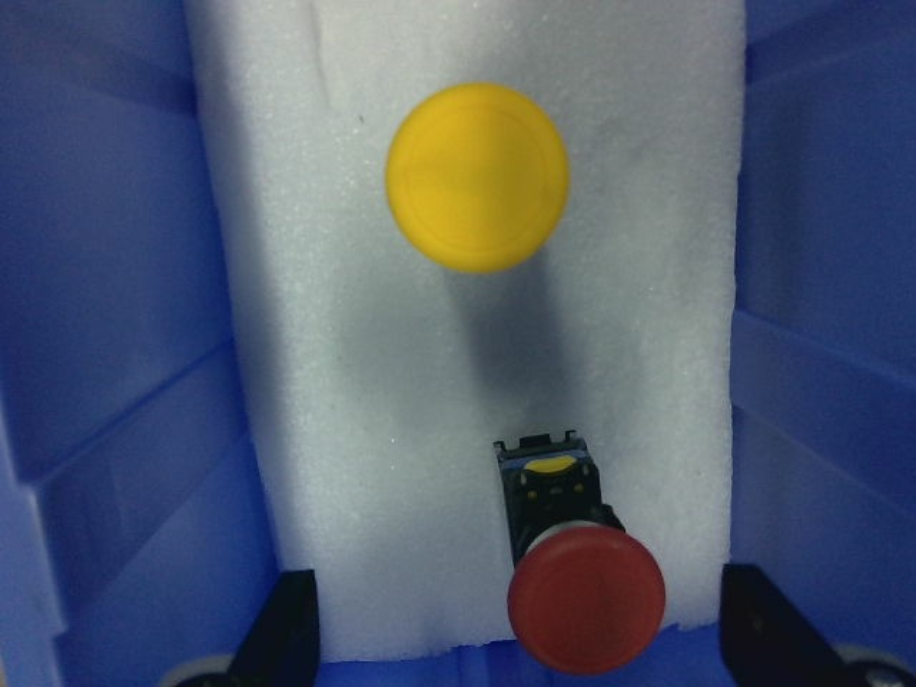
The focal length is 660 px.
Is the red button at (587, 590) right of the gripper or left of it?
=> right
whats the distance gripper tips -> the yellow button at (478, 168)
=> 9.7 centimetres
